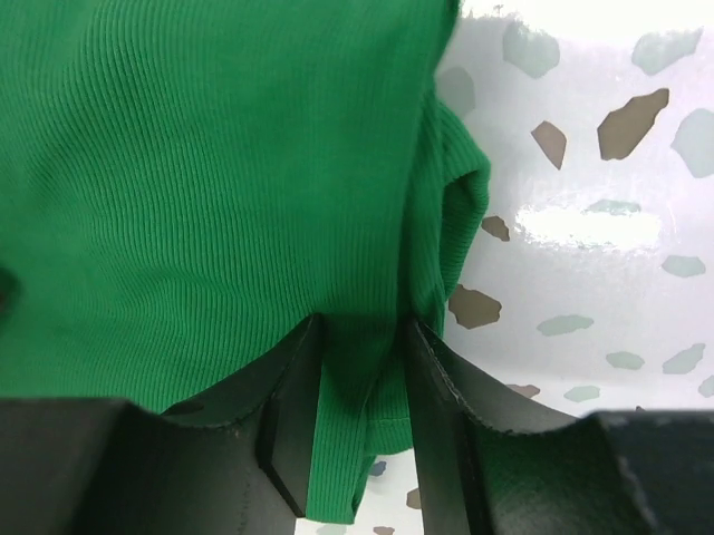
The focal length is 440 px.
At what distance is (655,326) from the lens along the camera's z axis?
0.450ft

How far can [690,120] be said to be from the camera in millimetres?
112

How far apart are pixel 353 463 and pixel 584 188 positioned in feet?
0.391

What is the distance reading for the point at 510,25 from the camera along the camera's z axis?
0.111 metres

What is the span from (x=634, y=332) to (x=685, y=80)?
7.4cm

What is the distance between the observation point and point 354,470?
160 mm

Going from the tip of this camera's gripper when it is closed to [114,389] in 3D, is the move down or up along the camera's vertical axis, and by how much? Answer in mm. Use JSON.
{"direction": "down", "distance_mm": 25}

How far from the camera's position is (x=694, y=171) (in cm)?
11.7

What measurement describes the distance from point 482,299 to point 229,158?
89 mm

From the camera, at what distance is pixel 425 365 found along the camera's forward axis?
0.325 feet

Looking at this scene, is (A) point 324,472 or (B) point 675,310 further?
(A) point 324,472

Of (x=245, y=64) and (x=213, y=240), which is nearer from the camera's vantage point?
(x=245, y=64)

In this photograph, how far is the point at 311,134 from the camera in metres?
0.108

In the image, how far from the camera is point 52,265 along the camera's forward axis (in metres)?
0.146

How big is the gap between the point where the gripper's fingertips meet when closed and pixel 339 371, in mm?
17

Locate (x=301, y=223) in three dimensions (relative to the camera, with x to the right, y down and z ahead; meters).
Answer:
(-0.018, -0.014, 0.121)

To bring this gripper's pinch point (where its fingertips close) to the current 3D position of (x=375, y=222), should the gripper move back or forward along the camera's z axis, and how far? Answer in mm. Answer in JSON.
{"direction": "back", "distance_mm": 37}

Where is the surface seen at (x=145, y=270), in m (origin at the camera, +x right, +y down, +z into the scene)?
(-0.068, -0.001, 0.134)

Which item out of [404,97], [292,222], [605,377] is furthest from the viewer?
[605,377]

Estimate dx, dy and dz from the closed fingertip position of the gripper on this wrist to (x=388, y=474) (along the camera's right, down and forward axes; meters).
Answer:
(0.011, 0.068, 0.038)

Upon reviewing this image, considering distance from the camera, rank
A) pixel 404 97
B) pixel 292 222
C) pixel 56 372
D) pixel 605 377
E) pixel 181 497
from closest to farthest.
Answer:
1. pixel 181 497
2. pixel 404 97
3. pixel 292 222
4. pixel 605 377
5. pixel 56 372

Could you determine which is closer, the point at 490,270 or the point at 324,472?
the point at 490,270

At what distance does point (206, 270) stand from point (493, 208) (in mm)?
88

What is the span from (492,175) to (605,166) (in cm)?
3.0

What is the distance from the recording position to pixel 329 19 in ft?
0.315

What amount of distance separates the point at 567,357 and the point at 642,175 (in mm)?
63

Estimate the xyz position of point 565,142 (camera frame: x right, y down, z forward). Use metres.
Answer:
(0.055, -0.037, 0.120)
